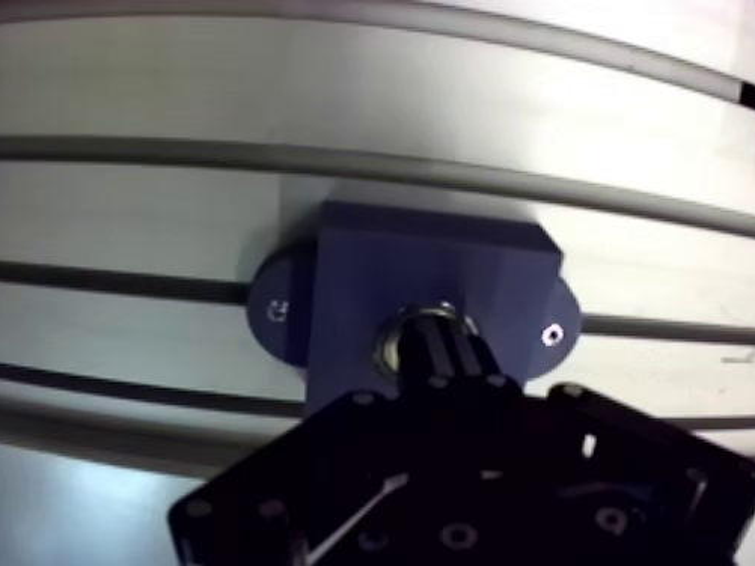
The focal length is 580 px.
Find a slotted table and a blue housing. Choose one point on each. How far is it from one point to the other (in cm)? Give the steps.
Slotted table: at (79, 211), depth ≈ 18.8 cm
Blue housing: at (433, 253), depth ≈ 16.9 cm
Offset across the image ≈ 12.0 cm
Depth offset = 18.8 − 16.9 = 1.9 cm
Distance = √(offset across the image² + depth offset²) = √(12.0² + 1.9²) = 12.1 cm
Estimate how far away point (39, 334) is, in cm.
21.2
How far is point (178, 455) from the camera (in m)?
0.232
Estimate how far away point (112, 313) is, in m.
0.207
